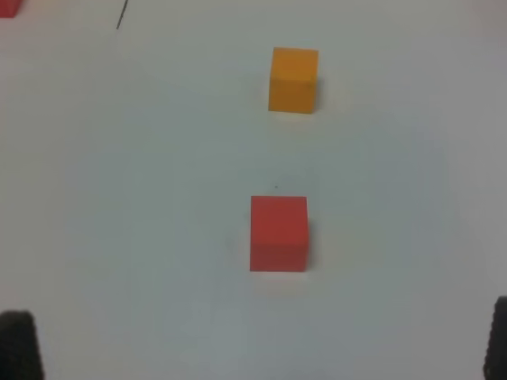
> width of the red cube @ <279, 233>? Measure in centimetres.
About 3.9 centimetres, judging by the image.
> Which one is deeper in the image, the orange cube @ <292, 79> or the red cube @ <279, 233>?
My answer is the orange cube.
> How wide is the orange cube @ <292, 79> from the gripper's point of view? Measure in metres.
roughly 0.041 metres
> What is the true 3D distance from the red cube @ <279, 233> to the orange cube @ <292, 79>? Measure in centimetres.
Somewhere around 16.4 centimetres.
